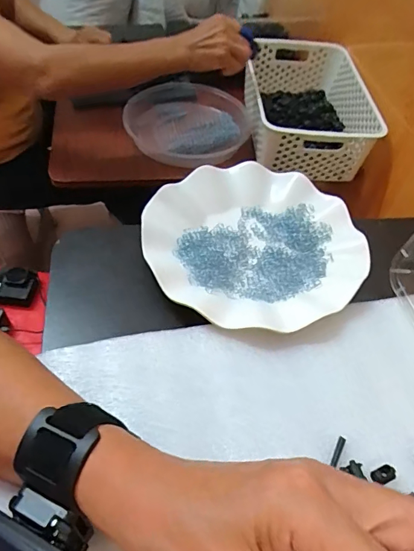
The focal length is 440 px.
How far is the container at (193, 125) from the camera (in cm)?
83.4
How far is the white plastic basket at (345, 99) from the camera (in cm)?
81.9
